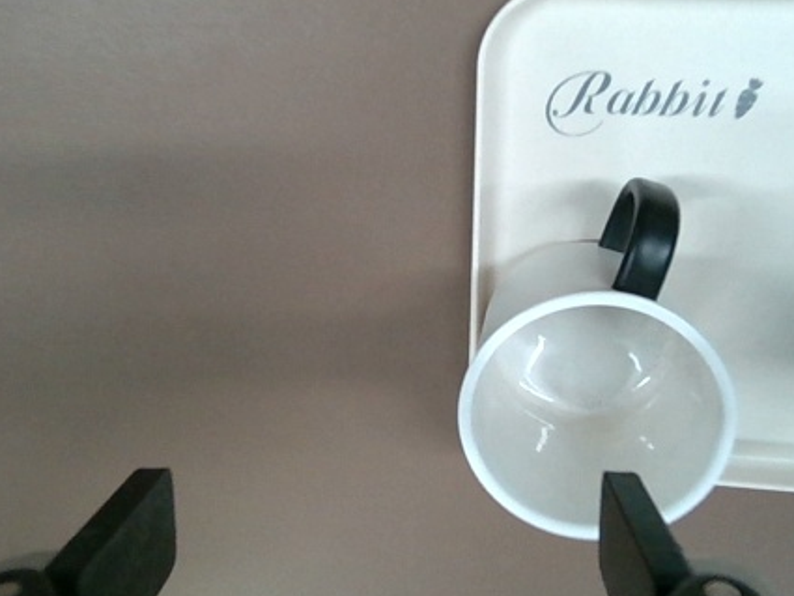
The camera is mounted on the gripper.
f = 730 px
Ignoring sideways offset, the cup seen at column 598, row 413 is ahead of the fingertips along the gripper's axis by 0.174m.
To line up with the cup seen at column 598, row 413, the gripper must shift right.
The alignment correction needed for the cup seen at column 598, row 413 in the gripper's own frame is 0.088m right and 0.036m down.
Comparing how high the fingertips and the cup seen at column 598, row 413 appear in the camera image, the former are lower.
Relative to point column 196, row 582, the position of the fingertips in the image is higher.
